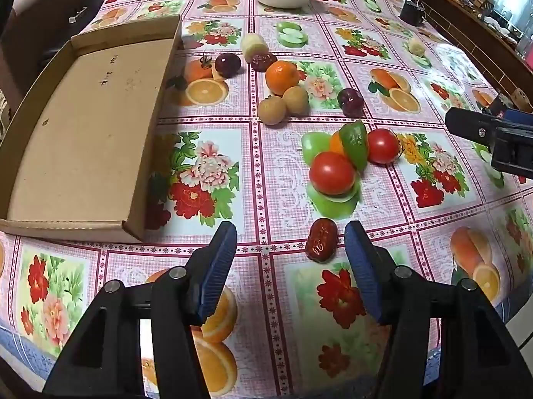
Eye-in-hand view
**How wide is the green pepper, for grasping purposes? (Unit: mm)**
approx. 20 mm

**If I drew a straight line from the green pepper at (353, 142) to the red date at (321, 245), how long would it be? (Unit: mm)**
approx. 80 mm

